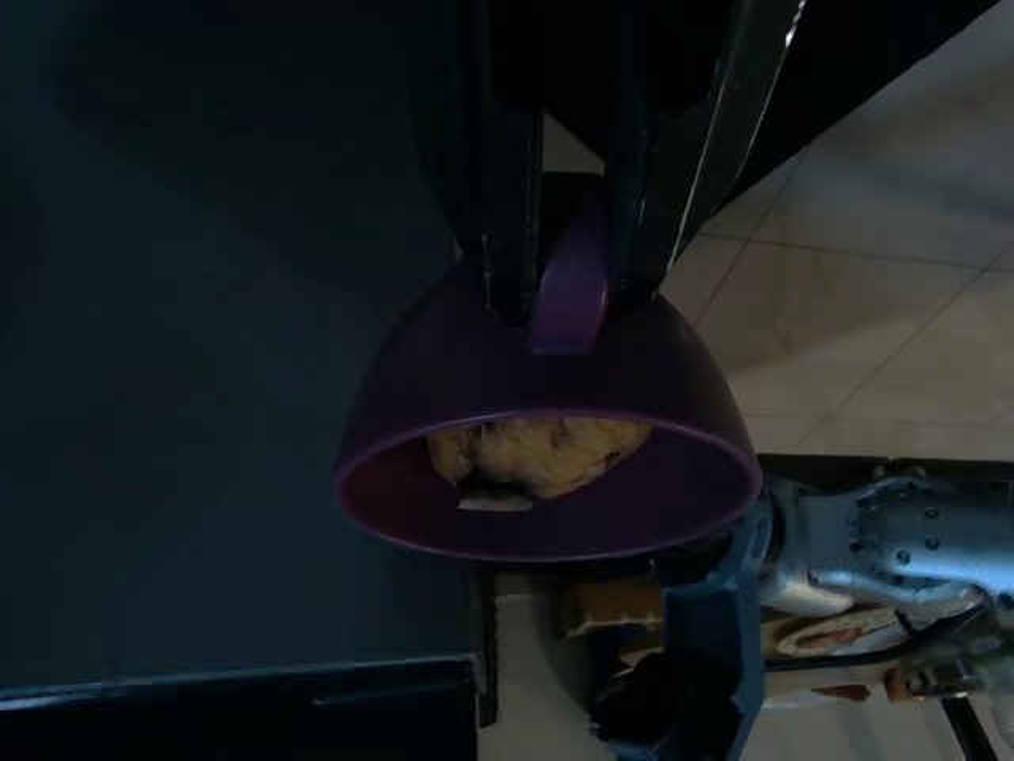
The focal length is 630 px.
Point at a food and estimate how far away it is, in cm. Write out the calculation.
Pixel: (509, 463)
Endpoints: (440, 475), (637, 447)
Span in the image = √((637 - 440)² + (475 - 447)²) = 199 px
Physical span ≈ 5.3 cm
Depth = focal length × physical span / span in the image = 630 × 5.3 / 199 = 16.8 cm
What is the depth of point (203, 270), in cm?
38.6
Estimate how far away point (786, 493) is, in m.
0.335
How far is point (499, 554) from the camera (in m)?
0.181
